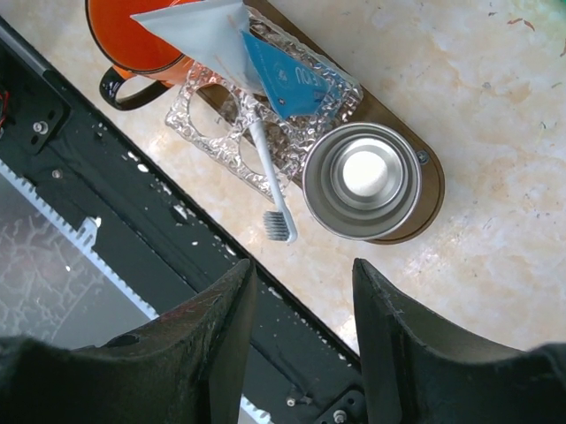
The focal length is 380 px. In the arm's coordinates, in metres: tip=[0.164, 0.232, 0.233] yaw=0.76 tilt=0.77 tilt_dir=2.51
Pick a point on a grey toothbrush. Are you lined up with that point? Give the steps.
Grey toothbrush: at (279, 220)
Spot straight below the gripper: (335, 225)
Offset right in the picture ≈ -0.030 m
Offset up in the picture ≈ 0.008 m
Picture right, in the arm's axes = (cos(yaw), sin(yaw)) = (cos(0.76), sin(0.76)) = (0.725, 0.689)
Picture up, in the arm's axes = (-sin(yaw), cos(yaw)) = (-0.689, 0.725)
Move = offset right × picture right + offset up × picture up = -0.030 × (0.725, 0.689) + 0.008 × (-0.689, 0.725) = (-0.027, -0.015) m
New position = tip + move = (0.164, 0.232) + (-0.027, -0.015) = (0.137, 0.217) m
Distance to move = √((-0.027)² + (-0.015)²) = 0.031 m
Lined up (within 0.02 m)? 0.031 ≥ 0.02, so no
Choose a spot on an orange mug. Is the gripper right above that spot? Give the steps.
Orange mug: at (143, 56)
Spot straight below the gripper: (335, 225)
Offset right in the picture ≈ -0.142 m
Offset up in the picture ≈ 0.119 m
Picture right, in the arm's axes = (cos(yaw), sin(yaw)) = (cos(0.76), sin(0.76)) = (0.725, 0.689)
Picture up, in the arm's axes = (-sin(yaw), cos(yaw)) = (-0.689, 0.725)
Move = offset right × picture right + offset up × picture up = -0.142 × (0.725, 0.689) + 0.119 × (-0.689, 0.725) = (-0.185, -0.012) m
New position = tip + move = (0.164, 0.232) + (-0.185, -0.012) = (-0.021, 0.220) m
Distance to move = √((-0.185)² + (-0.012)²) = 0.185 m
Lined up (within 0.02 m)? 0.185 ≥ 0.02, so no
